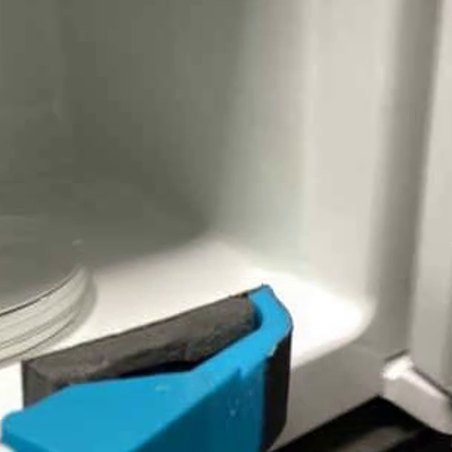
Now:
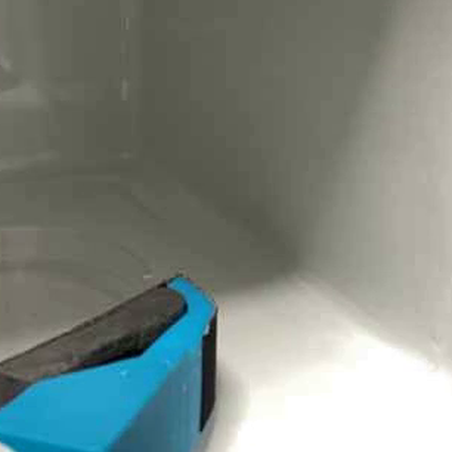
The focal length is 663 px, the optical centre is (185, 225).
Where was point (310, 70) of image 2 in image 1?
[196, 69]
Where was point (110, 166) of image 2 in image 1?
[49, 171]
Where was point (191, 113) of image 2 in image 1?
[112, 116]
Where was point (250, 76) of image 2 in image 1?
[153, 79]
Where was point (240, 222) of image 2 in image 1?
[161, 201]
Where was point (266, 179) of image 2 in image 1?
[176, 162]
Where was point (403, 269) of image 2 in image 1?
[277, 212]
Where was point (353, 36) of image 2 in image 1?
[221, 39]
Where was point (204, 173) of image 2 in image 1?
[128, 165]
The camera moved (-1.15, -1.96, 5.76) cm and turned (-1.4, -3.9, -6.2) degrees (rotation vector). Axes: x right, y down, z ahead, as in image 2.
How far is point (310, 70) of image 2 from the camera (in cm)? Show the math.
In image 1: (196, 69)
Lens distortion: small
Corrected for the turn = (196, 69) rotated by (1.4, 3.9, 6.2) degrees = (259, 56)
Shift in x = 259 − 310 = -51 px
Pixels from centre = 259 − 185 = 74 px
Depth = (focal length × move right − pixels from centre × move ahead) / shift = (663 × (-1.15) − 74 × 5.76) / (-51) = (-762.45 − 426.24) / (-51) = -1188.69 / (-51) = 23.3 cm
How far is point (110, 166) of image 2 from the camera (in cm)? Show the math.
In image 1: (49, 171)
Lens distortion: small
Corrected for the turn = (49, 171) rotated by (1.4, 3.9, 6.2) degrees = (102, 144)
Shift in y = 144 − 166 = -22 px
Pixels from centre = 144 − 225 = -81 px
Depth = (focal length × move down − pixels from centre × move ahead) / shift = (663 × (-1.96) − (-81) × 5.76) / (-22) = (-1299.48 − (-466.56)) / (-22) = -832.92 / (-22) = 37.9 cm
